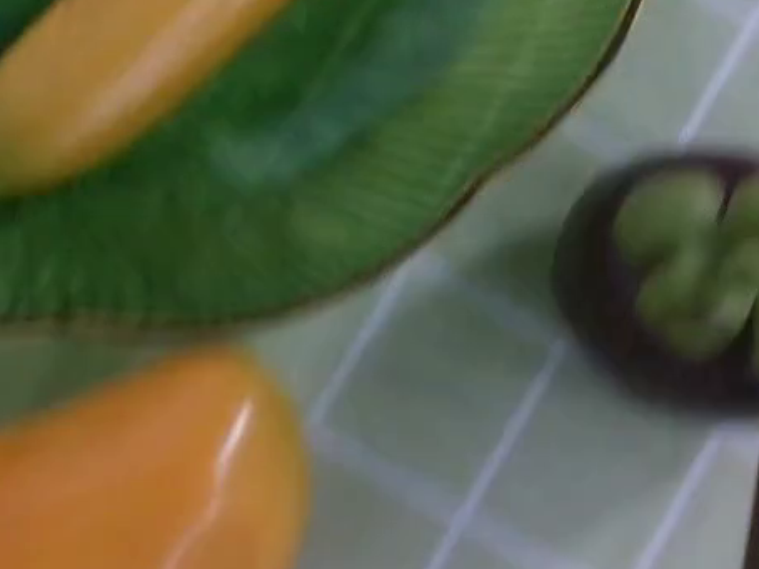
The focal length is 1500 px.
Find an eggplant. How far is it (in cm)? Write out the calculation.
Location: (711, 256)
Endpoints: (704, 412), (728, 154)
Span in pixels = sqrt((728 - 704)**2 + (412 - 154)**2) = 259 px
Real span ~ 5.3 cm
Distance from the camera = focal length * real span / span in pixels = 1500 * 5.3 / 259 = 30.7 cm
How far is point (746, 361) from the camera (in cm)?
28.2
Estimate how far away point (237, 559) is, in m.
0.292
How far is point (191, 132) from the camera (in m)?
0.330
